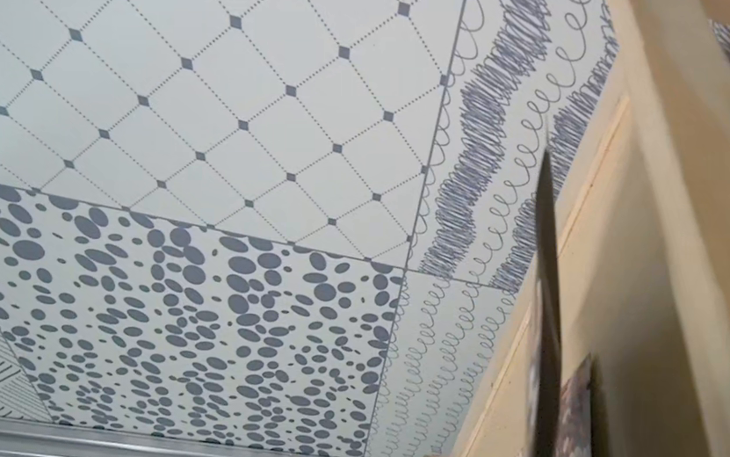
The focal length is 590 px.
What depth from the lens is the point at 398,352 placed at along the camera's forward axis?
21.97 inches

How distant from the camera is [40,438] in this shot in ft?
2.533

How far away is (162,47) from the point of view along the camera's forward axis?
0.363 metres

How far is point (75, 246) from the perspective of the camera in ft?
1.706

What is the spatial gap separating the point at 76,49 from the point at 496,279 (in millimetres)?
293

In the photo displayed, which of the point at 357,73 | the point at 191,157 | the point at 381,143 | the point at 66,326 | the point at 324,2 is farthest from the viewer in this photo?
the point at 66,326

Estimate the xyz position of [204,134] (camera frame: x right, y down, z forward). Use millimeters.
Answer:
(-91, -55, 405)

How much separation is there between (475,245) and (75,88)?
0.843ft

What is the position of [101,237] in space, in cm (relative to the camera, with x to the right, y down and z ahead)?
(-18.2, 0.6, 50.6)

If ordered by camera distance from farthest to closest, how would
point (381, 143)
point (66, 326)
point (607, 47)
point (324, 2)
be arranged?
1. point (66, 326)
2. point (381, 143)
3. point (324, 2)
4. point (607, 47)

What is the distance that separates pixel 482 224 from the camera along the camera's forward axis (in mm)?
408

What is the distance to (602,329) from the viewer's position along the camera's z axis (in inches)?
5.77

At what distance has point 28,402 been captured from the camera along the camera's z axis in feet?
2.441

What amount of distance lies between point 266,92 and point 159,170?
10.8 cm

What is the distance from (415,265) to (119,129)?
0.205 metres

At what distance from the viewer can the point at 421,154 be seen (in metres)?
0.374

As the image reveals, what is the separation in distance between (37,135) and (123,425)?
0.419 m

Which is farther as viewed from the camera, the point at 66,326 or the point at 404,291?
the point at 66,326

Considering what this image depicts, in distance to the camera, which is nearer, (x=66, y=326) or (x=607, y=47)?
(x=607, y=47)

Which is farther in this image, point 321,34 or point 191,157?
point 191,157

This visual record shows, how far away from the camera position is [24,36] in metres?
0.380

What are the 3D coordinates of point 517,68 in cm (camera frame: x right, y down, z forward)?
(8.4, -8.2, 31.2)

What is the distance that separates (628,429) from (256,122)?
30.8 cm
